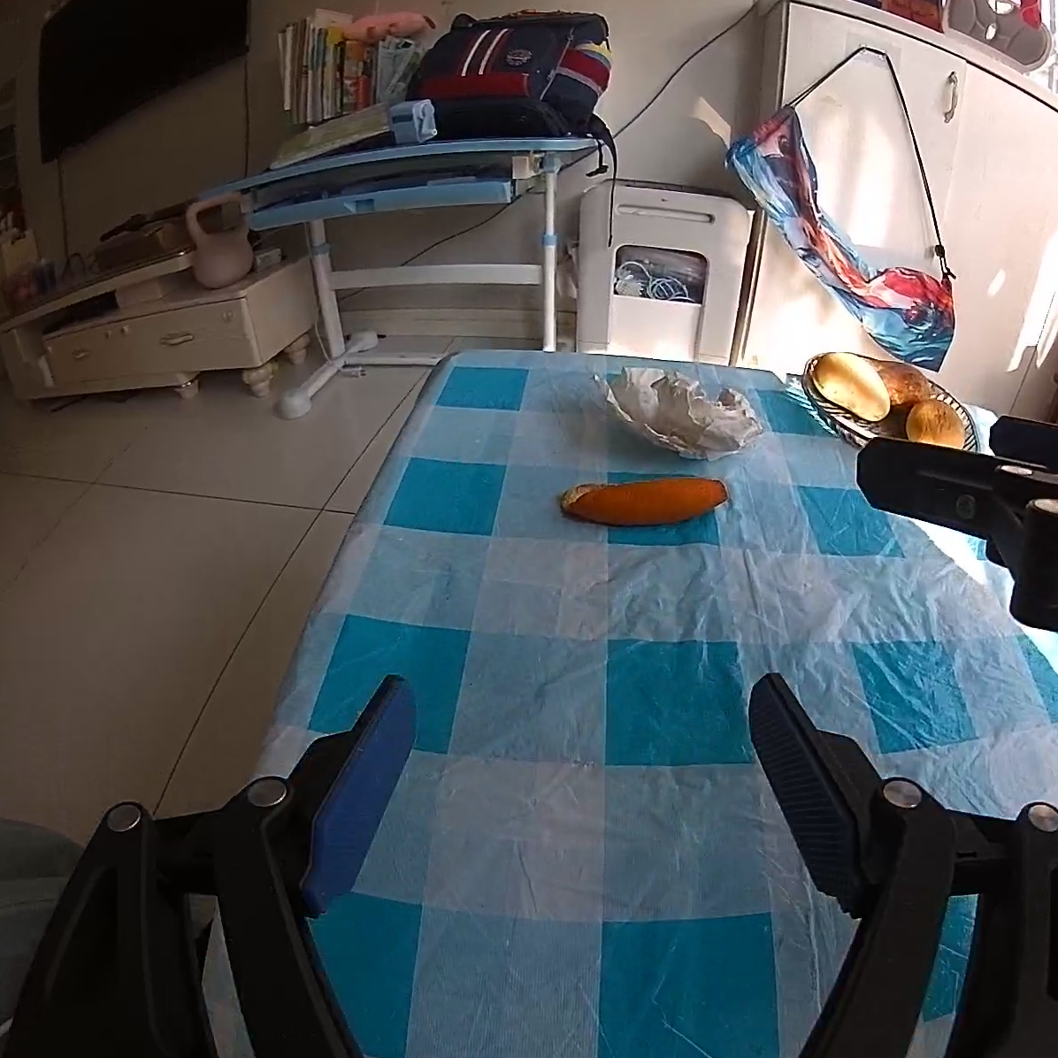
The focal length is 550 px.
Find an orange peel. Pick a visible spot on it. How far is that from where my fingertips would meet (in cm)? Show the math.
Where the fingertips would meet: at (577, 682), depth ≈ 13.1 cm
Orange peel: at (641, 500), depth ≈ 25.8 cm
Ahead = object depth - fingertip depth = 25.8 - 13.1 = 12.7 cm
Right of the fingertips ≈ 3.0 cm
Down from the fingertips ≈ -5.4 cm
Distance = sqrt(ahead^2 + right^2 + down^2) = sqrt(12.7^2 + 3.0^2 + (-5.4)^2) = 14.1 cm
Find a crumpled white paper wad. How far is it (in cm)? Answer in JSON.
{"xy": [684, 410], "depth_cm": 28.0}
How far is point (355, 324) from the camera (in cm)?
140.0
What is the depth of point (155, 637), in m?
0.680
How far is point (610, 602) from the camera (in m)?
0.229
